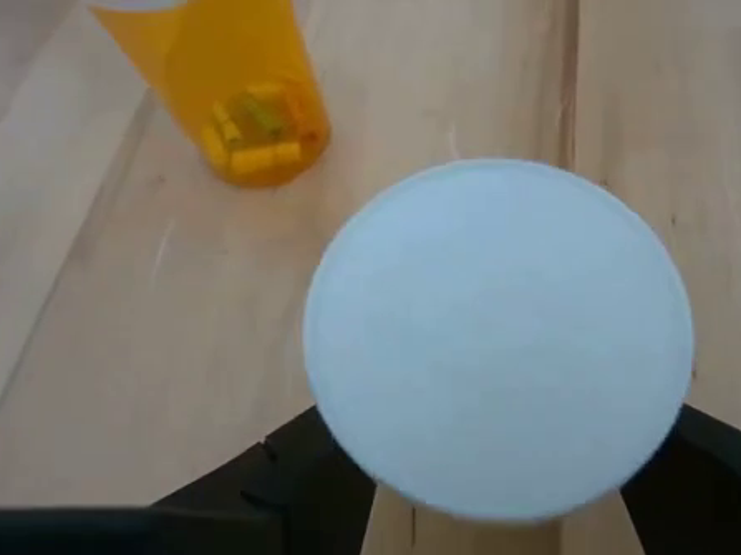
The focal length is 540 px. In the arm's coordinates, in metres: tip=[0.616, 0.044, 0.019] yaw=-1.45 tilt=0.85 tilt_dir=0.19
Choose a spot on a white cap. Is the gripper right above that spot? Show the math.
White cap: pixel (421, 482)
Going straight down, the gripper lands at: (499, 392)
Error right in the picture ≈ -0.009 m
Error up in the picture ≈ -0.025 m
Picture right, in the arm's axes = (cos(yaw), sin(yaw)) = (cos(-1.45), sin(-1.45)) = (0.121, -0.993)
Picture up, in the arm's axes = (-sin(yaw), cos(yaw)) = (0.993, 0.121)
Move = error right × picture right + error up × picture up = -0.009 × (0.121, -0.993) + (-0.025) × (0.993, 0.121) = (-0.026, 0.006) m
Target = tip + move = (0.616, 0.044) + (-0.026, 0.006) = (0.590, 0.050) m
Length of the move = √((-0.026)² + 0.006²) = 0.027 m
Lined up (within 0.02 m)? 0.027 ≥ 0.02, so no
